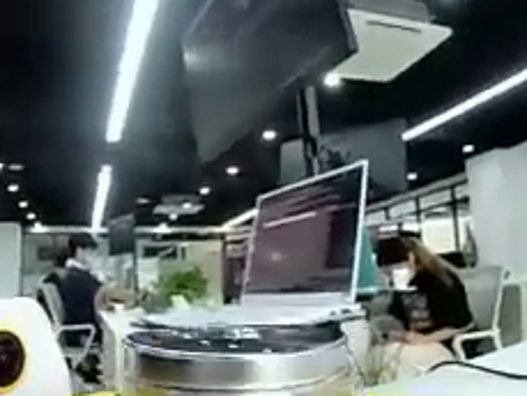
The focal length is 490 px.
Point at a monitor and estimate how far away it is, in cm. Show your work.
Location: (307, 233)
Edges: (301, 294), (308, 179)
Span in the image = √((308 − 301)² + (294 − 179)²) = 115 px
Physical span ≈ 21.9 cm
Depth = focal length × physical span ÷ span in the image = 490 × 21.9 ÷ 115 = 93.3 cm
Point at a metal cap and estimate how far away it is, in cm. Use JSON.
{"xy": [215, 390], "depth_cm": 8.6}
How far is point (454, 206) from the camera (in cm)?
542.1
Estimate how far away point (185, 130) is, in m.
5.334
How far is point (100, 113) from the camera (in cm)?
488.4
